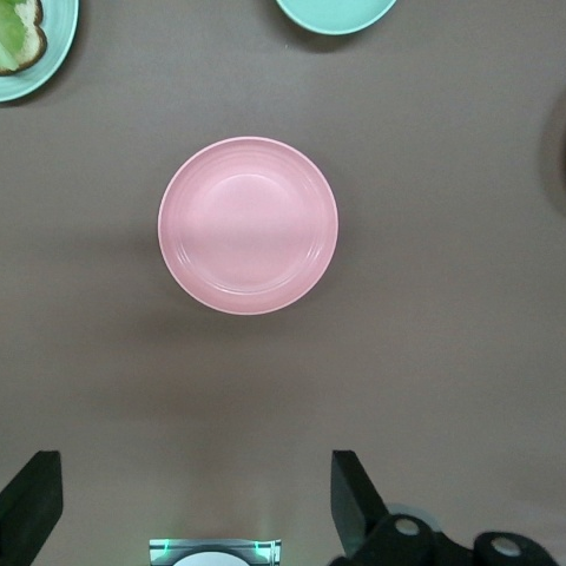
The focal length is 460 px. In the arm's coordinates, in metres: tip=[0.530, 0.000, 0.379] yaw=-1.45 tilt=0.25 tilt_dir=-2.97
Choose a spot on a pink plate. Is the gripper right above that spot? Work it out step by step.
Pink plate: pixel (248, 223)
Spot straight below the gripper: (212, 231)
Offset right in the picture ~ 0.040 m
Offset up in the picture ~ 0.008 m
Picture right, in the arm's axes = (cos(yaw), sin(yaw)) = (cos(-1.45), sin(-1.45)) = (0.121, -0.993)
Picture up, in the arm's axes = (-sin(yaw), cos(yaw)) = (0.993, 0.121)
Move = offset right * picture right + offset up * picture up = 0.040 * (0.121, -0.993) + 0.008 * (0.993, 0.121) = (0.013, -0.039) m
Target = tip + move = (0.530, 0.000) + (0.013, -0.039) = (0.543, -0.039) m
Length of the move = sqrt(0.013**2 + (-0.039)**2) = 0.041 m
Lined up (within 0.02 m)? 0.041 >= 0.02, so no
